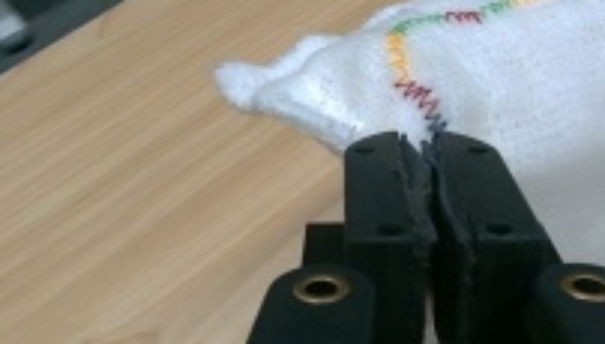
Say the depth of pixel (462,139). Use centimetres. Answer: 10.2
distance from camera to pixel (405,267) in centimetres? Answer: 8.0
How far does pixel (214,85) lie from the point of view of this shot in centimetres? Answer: 30.3
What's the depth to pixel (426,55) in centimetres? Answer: 11.2
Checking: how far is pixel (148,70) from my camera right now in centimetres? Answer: 32.1
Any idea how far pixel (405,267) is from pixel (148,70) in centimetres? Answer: 26.2
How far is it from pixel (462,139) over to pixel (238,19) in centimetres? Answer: 24.6
